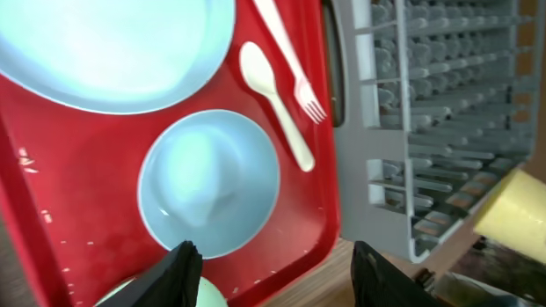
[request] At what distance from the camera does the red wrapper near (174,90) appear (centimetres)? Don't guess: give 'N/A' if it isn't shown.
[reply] N/A
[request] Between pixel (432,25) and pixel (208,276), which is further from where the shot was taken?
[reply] Pixel (432,25)
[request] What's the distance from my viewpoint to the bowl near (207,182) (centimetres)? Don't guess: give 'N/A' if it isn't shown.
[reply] 26.9 centimeters
